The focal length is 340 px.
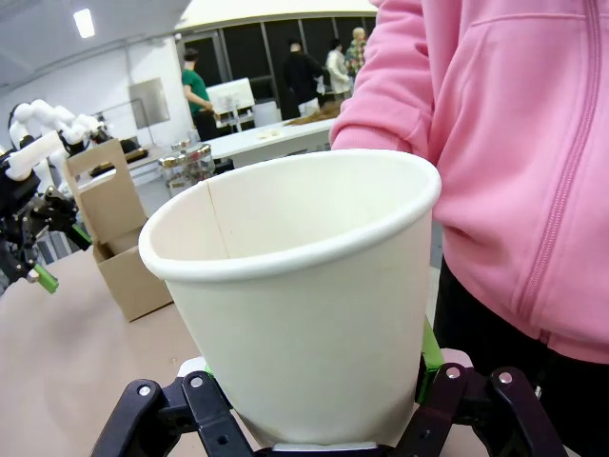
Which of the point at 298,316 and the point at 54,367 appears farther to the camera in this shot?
the point at 54,367

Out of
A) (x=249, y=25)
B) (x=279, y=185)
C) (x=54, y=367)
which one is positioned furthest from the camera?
(x=249, y=25)

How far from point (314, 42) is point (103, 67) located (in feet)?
13.287

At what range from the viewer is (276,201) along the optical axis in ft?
0.477

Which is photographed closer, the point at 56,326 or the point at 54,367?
the point at 54,367

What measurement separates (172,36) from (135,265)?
6.443 m

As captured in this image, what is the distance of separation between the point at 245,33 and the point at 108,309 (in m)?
6.678

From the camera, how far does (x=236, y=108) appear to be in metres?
4.783

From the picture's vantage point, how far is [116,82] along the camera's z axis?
5.021 metres

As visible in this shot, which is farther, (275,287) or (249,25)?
(249,25)

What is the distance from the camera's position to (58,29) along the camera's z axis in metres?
3.038

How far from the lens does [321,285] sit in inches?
2.76

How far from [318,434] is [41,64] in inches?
256.55

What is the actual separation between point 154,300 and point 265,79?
21.541 feet

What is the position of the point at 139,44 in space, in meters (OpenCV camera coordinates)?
(-2.924, -3.403, 5.001)

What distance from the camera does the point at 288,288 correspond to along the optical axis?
0.069 meters

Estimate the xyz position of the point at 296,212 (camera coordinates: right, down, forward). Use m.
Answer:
(-0.003, -0.010, 0.146)

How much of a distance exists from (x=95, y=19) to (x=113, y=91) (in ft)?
6.218

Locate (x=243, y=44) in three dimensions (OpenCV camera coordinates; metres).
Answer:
(-1.159, -3.634, 5.815)

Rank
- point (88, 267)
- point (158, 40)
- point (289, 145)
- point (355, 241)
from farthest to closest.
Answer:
point (158, 40) → point (289, 145) → point (88, 267) → point (355, 241)

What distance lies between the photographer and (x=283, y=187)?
144 mm

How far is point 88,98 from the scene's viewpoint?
4846 millimetres

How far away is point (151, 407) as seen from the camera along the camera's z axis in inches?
3.60
